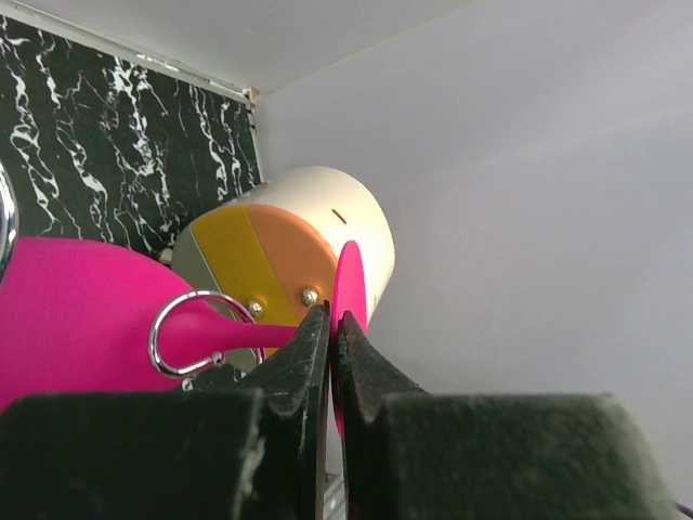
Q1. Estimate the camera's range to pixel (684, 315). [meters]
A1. 0.510

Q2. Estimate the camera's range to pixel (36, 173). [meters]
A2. 0.431

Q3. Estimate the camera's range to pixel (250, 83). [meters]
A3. 0.773

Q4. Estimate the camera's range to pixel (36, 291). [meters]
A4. 0.158

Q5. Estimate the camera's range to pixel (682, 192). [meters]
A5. 0.500

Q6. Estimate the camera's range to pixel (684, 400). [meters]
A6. 0.519

